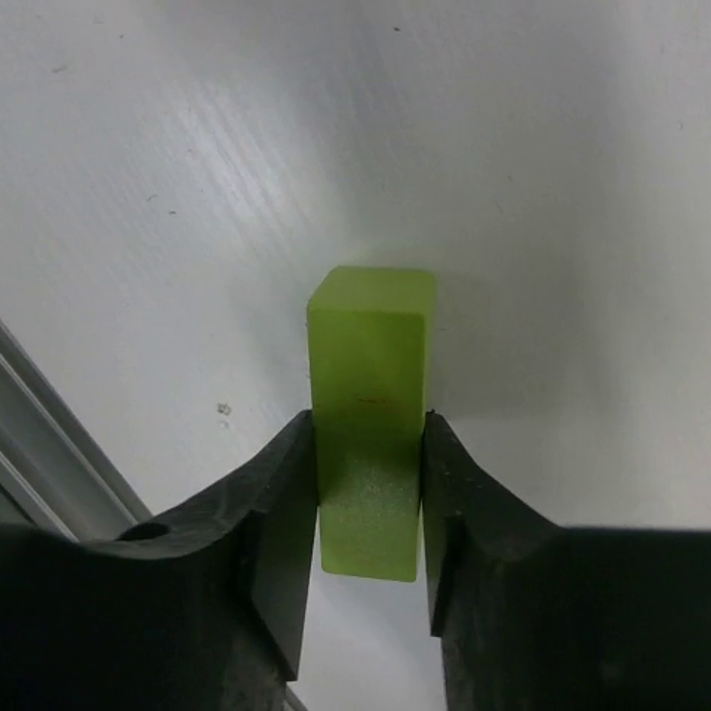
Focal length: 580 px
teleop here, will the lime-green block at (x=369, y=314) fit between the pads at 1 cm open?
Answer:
no
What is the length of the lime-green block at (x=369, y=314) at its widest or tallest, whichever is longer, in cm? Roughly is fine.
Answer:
The actual length of the lime-green block at (x=369, y=314) is close to 8 cm.
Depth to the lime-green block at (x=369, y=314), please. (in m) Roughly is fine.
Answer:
The depth of the lime-green block at (x=369, y=314) is 0.11 m.
